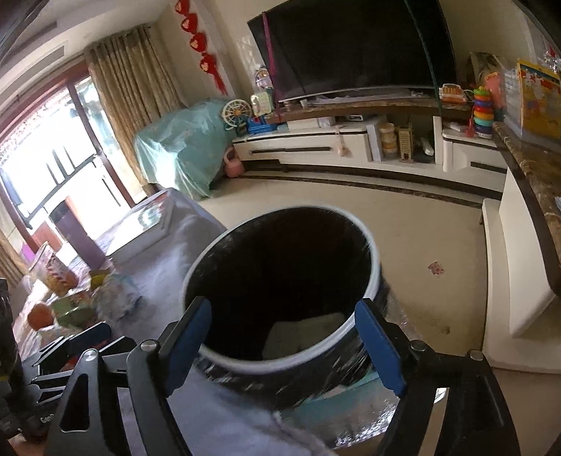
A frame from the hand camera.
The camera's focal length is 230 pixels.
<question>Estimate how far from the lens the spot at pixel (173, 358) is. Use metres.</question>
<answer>0.064 m.</answer>
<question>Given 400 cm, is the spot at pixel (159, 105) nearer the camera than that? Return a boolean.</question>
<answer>True</answer>
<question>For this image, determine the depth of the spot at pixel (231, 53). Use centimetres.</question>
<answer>152.2 cm.</answer>
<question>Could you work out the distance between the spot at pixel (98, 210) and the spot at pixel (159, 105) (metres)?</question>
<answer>1.841 m.</answer>
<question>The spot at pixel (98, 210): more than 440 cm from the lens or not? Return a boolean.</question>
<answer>False</answer>
